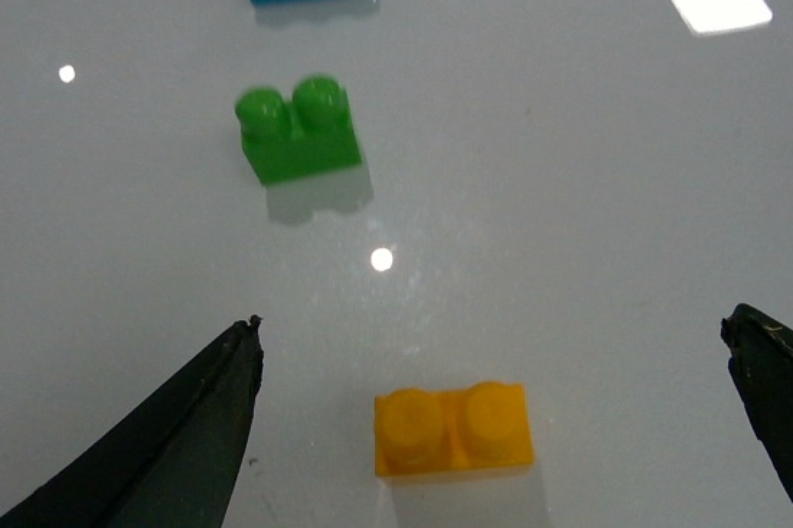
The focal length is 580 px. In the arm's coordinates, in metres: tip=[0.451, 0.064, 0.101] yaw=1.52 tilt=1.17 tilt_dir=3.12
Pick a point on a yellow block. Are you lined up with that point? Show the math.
Yellow block: pixel (454, 427)
Going straight down, the gripper lands at: (463, 477)
Offset right in the image ≈ -0.004 m
Offset up in the image ≈ 0.016 m
Image right, in the arm's axes = (cos(yaw), sin(yaw)) = (cos(1.52), sin(1.52)) = (0.051, 0.999)
Image up, in the arm's axes = (-sin(yaw), cos(yaw)) = (-0.999, 0.051)
Move = offset right × image right + offset up × image up = -0.004 × (0.051, 0.999) + 0.016 × (-0.999, 0.051) = (-0.016, -0.003) m
Goal = tip + move = (0.451, 0.064) + (-0.016, -0.003) = (0.435, 0.061) m
Distance to move = √((-0.016)² + (-0.003)²) = 0.016 m
Lined up (within 0.02 m)? 0.016 < 0.02, so yes
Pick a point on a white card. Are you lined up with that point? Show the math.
White card: pixel (717, 0)
Going straight down, the gripper lands at: (463, 477)
Offset right in the image ≈ 0.196 m
Offset up in the image ≈ 0.325 m
Image right, in the arm's axes = (cos(yaw), sin(yaw)) = (cos(1.52), sin(1.52)) = (0.051, 0.999)
Image up, in the arm's axes = (-sin(yaw), cos(yaw)) = (-0.999, 0.051)
Move = offset right × image right + offset up × image up = 0.196 × (0.051, 0.999) + 0.325 × (-0.999, 0.051) = (-0.315, 0.212) m
Goal = tip + move = (0.451, 0.064) + (-0.315, 0.212) = (0.136, 0.276) m
Distance to move = √((-0.315)² + 0.212²) = 0.380 m
Lined up (within 0.02 m)? 0.380 ≥ 0.02, so no
